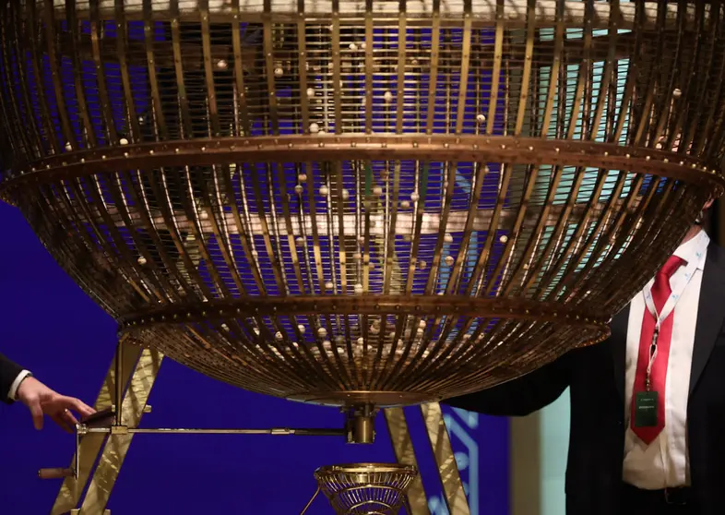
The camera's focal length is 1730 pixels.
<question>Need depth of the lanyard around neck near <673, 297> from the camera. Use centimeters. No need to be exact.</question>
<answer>about 440cm</answer>
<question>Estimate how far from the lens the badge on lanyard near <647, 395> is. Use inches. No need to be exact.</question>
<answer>about 168in</answer>
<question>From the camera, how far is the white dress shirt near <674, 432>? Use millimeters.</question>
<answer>about 4275mm</answer>
